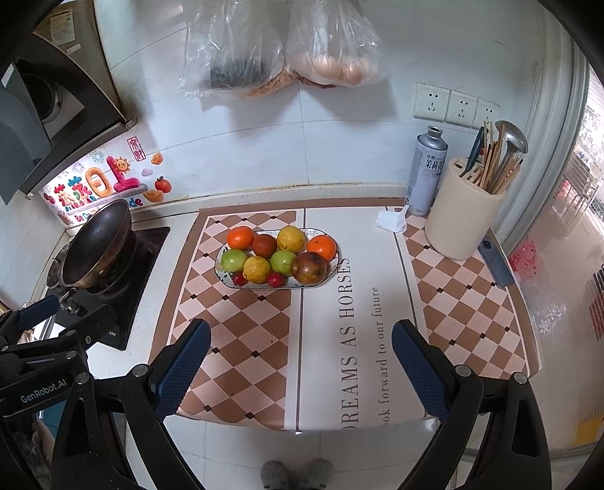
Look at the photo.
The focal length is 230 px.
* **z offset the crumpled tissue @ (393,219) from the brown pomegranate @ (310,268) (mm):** 139
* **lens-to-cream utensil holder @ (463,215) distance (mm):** 396
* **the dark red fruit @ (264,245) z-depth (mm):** 503
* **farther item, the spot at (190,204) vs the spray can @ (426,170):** spot at (190,204)
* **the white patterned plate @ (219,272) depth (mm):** 506
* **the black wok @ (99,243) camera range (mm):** 555
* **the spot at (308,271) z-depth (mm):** 429
